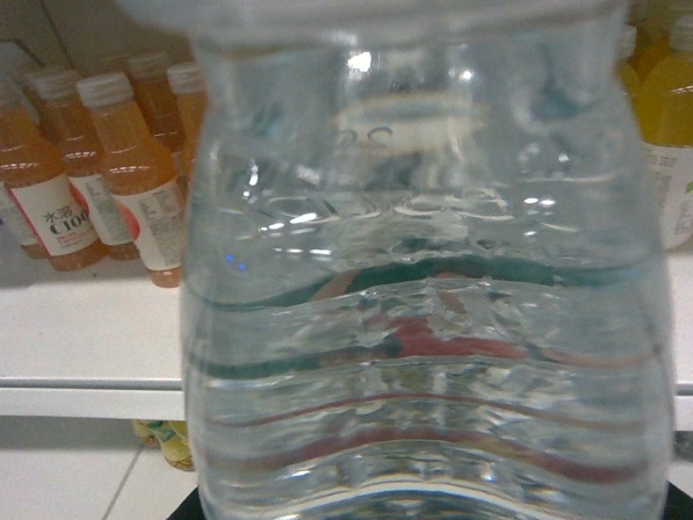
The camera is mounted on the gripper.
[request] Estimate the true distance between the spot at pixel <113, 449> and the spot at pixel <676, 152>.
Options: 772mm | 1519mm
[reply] 772mm
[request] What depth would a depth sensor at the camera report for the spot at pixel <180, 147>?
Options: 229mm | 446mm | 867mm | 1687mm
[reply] 446mm
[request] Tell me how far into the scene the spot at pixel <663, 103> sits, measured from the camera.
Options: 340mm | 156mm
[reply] 340mm
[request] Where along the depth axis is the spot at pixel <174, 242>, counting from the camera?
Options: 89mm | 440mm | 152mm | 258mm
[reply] 440mm
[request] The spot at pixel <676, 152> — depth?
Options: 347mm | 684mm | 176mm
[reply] 347mm
